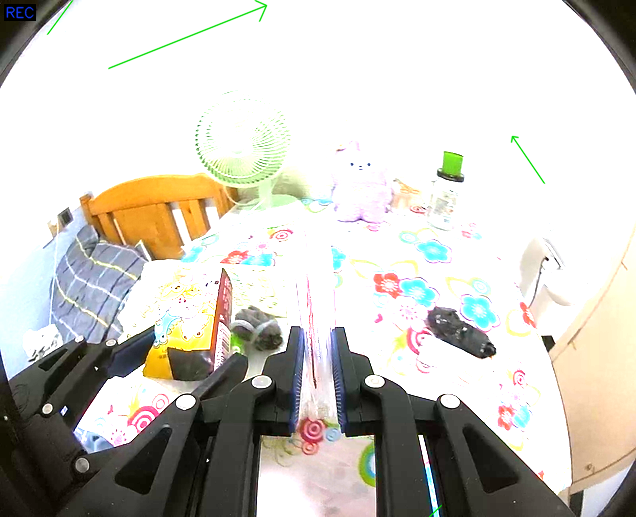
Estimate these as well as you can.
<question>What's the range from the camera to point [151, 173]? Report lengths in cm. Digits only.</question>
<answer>69.9</answer>
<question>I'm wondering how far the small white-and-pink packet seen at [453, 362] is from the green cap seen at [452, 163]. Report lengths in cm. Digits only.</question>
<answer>42.1</answer>
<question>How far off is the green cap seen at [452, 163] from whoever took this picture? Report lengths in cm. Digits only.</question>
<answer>44.0</answer>
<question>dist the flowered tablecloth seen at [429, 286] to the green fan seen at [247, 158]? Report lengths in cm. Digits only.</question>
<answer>41.4</answer>
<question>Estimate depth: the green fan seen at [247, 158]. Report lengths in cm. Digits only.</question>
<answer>43.0</answer>
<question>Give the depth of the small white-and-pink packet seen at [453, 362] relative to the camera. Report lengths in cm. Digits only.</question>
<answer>25.2</answer>
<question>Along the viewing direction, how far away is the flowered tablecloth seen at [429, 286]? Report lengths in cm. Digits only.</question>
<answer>38.8</answer>
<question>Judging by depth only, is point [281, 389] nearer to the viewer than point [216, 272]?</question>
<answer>Yes.</answer>
